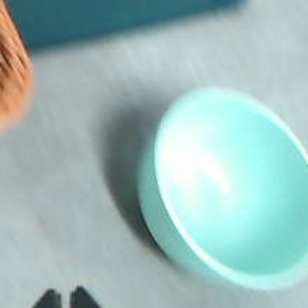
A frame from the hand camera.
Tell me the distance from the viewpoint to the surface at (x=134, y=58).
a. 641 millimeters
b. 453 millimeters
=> b
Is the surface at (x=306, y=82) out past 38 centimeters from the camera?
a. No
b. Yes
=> b
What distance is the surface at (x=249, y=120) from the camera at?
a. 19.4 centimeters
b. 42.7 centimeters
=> b
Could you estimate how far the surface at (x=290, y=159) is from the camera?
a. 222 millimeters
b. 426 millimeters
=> b
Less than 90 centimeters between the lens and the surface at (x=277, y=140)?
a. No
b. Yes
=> b
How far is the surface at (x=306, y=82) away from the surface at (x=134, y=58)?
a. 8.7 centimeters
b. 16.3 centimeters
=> b
